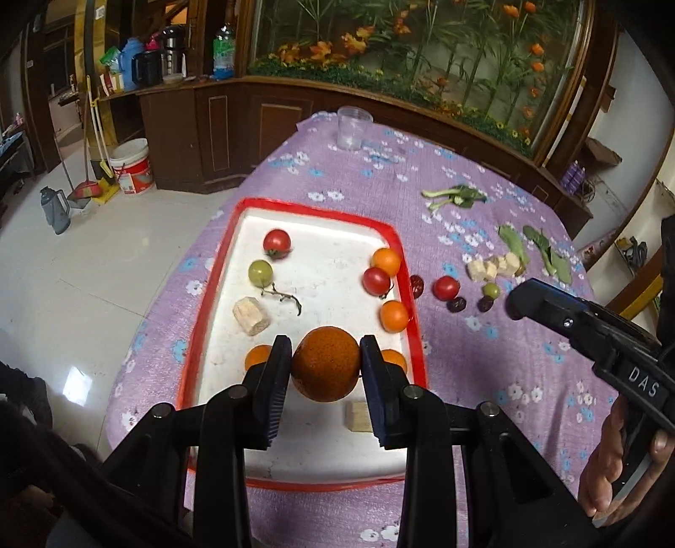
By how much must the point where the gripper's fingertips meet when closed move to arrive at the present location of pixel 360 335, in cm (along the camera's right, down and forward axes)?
(3.7, 2.5, 12.7)

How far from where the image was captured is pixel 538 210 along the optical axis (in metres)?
0.585

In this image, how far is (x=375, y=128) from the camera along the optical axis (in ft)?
2.105

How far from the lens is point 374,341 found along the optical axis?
0.112 metres

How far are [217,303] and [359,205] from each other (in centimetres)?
26.6

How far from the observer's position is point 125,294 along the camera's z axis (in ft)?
3.318

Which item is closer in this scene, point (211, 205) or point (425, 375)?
point (425, 375)

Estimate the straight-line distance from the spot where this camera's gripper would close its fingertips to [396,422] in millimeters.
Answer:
67

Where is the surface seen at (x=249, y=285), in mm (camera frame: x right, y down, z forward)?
(-78, 10, 265)

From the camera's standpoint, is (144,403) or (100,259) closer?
(144,403)

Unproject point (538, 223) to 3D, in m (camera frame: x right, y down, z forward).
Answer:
(0.604, -0.148, 0.535)

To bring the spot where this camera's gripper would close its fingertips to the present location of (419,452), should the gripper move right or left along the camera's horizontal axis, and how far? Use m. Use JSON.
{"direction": "right", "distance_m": 0.024}

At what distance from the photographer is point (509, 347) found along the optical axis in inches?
11.01

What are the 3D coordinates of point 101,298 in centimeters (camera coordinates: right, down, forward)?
(-113.4, 11.4, 95.9)

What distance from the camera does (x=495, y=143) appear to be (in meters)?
1.086

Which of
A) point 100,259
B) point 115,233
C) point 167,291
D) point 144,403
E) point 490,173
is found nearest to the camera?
point 144,403

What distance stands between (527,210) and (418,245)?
506mm

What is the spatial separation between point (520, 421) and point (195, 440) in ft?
1.139

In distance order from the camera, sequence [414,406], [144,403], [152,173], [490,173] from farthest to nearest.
[152,173], [490,173], [144,403], [414,406]

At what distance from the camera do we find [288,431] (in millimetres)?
187

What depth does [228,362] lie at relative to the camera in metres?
0.211

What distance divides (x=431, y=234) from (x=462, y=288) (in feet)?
0.344

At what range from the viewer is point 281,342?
0.112 meters

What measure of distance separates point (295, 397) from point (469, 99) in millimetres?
1585

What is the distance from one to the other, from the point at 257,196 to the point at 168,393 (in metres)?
0.294

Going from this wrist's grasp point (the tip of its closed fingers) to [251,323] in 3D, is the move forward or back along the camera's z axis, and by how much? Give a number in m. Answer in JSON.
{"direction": "forward", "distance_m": 0.086}

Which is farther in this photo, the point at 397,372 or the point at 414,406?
the point at 397,372
